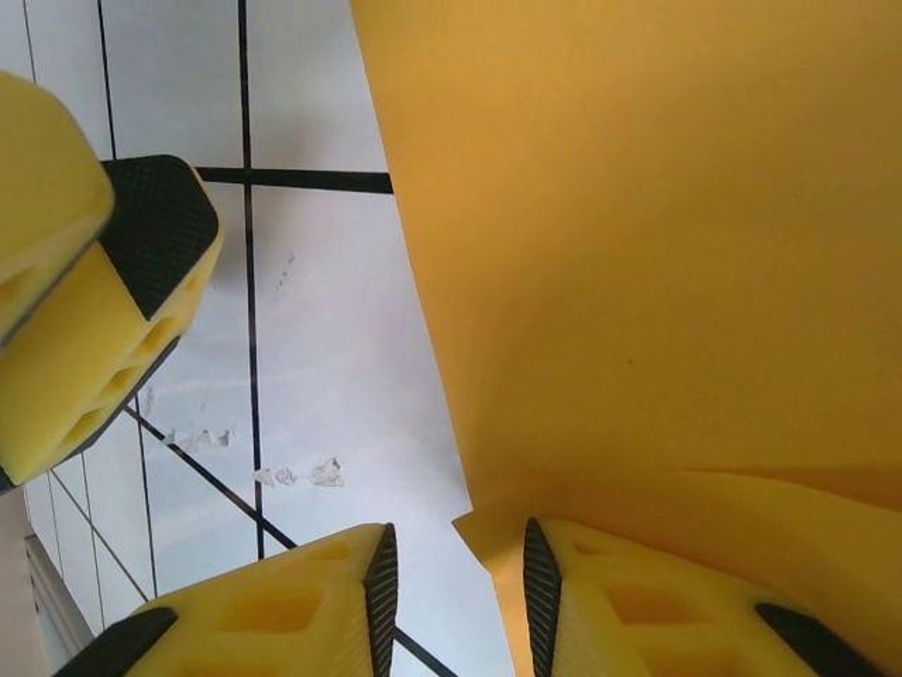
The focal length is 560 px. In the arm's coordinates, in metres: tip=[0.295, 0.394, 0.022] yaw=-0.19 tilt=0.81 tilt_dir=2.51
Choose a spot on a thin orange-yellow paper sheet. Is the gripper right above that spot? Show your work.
Thin orange-yellow paper sheet: at (634, 240)
Where the gripper would land: (498, 530)
Gap right in the image ≈ 0.025 m
Gap up in the image ≈ 0.050 m
Image right, in the arm's axes = (cos(yaw), sin(yaw)) = (cos(-0.19), sin(-0.19)) = (0.982, -0.189)
Image up, in the arm's axes = (-sin(yaw), cos(yaw)) = (0.189, 0.982)
Move = gap right × image right + gap up × image up = 0.025 × (0.982, -0.189) + 0.050 × (0.189, 0.982) = (0.034, 0.044) m
New position = tip + move = (0.295, 0.394) + (0.034, 0.044) = (0.329, 0.438) m
Distance to move = √(0.034² + 0.044²) = 0.056 m
Lined up (within 0.02 m)? 0.056 ≥ 0.02, so no
